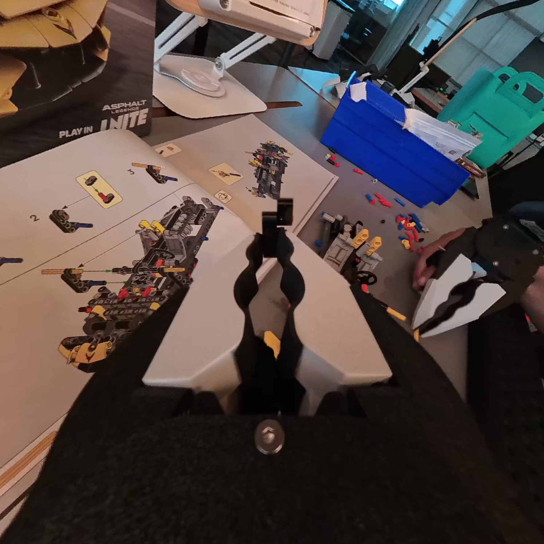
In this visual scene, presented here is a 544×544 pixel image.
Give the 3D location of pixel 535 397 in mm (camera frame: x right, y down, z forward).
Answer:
(309, 145, 293)

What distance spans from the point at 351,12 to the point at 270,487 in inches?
245.76

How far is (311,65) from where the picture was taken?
386.2cm

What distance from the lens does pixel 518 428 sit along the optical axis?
0.252m

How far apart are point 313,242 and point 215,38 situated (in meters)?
3.645

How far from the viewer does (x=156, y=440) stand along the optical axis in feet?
0.165

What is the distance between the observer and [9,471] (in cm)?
12.0

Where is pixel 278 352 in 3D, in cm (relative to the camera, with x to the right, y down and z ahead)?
(0.6, 6.5, 20.3)

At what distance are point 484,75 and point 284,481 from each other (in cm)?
164.6

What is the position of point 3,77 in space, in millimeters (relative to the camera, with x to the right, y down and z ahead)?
(-176, -129, 159)

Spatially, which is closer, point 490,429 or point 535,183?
point 490,429

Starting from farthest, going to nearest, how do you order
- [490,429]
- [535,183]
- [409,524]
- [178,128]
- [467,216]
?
[535,183], [467,216], [178,128], [490,429], [409,524]

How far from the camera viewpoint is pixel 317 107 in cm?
62.2

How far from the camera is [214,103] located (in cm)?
39.5

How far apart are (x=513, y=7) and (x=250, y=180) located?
1.677 metres

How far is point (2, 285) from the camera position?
0.155 metres

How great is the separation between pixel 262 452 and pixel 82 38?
283 mm

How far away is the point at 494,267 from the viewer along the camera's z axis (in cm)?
27.6

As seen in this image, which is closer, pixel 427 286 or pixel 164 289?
pixel 164 289

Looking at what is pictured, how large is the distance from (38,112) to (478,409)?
47.4cm

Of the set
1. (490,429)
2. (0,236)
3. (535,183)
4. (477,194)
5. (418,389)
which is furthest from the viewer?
(535,183)

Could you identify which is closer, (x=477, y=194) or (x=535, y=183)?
(x=477, y=194)

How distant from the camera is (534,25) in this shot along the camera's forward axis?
4366 millimetres
